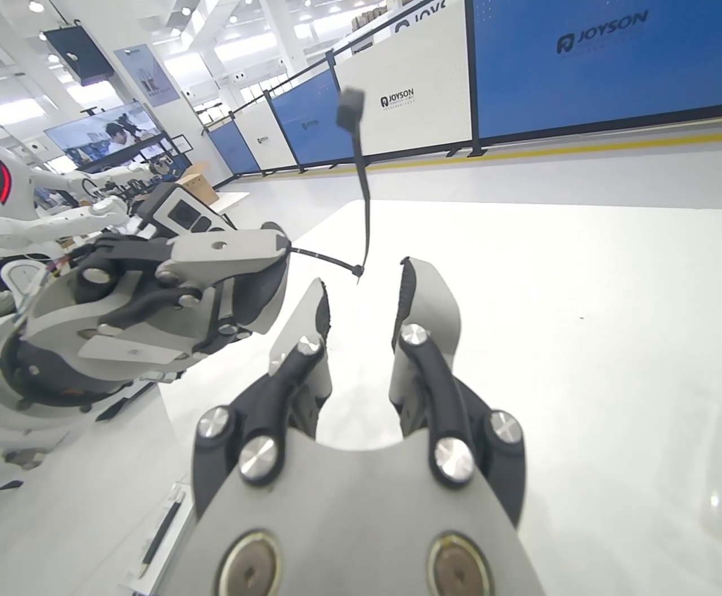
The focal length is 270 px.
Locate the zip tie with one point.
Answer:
(365, 186)

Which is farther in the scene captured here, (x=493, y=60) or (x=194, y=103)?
(x=194, y=103)

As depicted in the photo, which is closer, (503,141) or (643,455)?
(643,455)

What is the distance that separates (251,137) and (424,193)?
3.477 m

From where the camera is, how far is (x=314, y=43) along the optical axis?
4377 mm

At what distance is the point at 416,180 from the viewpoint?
2.180m

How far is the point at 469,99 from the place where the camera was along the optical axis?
200.9cm

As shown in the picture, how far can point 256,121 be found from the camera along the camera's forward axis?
146.71 inches

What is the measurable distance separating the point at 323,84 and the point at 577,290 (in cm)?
330.9

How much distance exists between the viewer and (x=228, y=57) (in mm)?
4400

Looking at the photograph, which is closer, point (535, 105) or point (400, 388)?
point (400, 388)

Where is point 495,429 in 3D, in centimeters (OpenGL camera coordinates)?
(3.3, -3.7, -6.5)

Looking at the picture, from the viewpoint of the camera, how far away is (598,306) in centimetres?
26.6

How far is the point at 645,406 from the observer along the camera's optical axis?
0.641ft

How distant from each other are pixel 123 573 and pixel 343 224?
4.519 feet

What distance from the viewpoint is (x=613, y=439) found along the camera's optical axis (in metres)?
0.187

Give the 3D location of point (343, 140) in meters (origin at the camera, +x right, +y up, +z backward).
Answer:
(-0.260, 1.704, -3.000)

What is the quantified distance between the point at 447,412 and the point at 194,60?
20.959 feet
